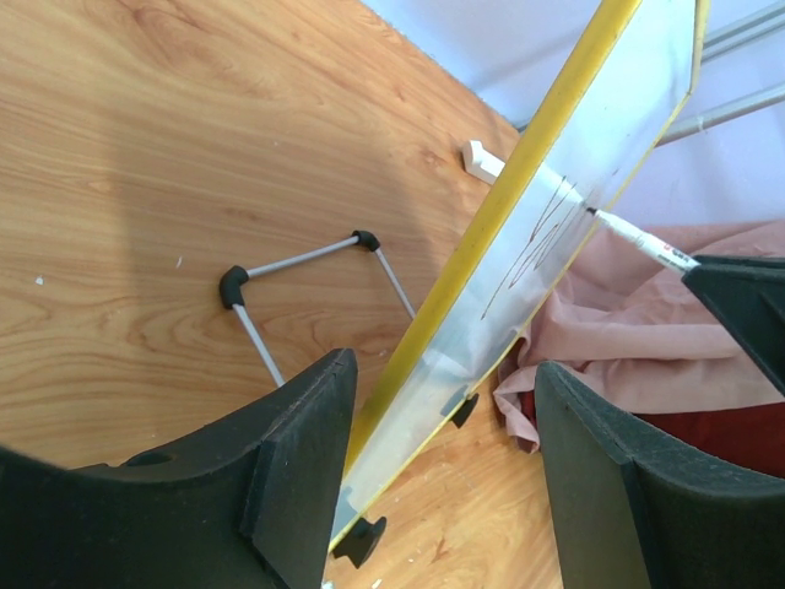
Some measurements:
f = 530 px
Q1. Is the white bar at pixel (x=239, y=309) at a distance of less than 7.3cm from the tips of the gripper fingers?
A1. no

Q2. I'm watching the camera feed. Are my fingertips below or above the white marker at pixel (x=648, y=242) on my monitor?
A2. below

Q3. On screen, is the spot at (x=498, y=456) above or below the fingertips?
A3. below

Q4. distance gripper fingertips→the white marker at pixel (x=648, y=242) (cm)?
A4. ~17.0cm

